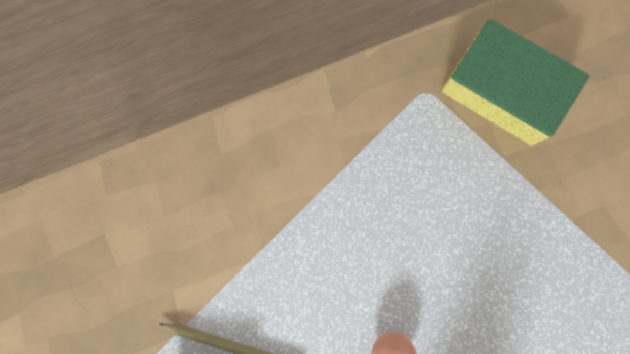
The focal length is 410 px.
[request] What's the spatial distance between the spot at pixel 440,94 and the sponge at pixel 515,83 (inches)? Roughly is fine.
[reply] around 3 in
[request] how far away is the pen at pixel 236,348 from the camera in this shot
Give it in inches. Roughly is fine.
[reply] around 15 in
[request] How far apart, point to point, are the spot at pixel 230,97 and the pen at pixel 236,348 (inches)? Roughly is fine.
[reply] around 42 in
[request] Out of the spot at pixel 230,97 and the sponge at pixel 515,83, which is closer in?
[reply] the sponge at pixel 515,83
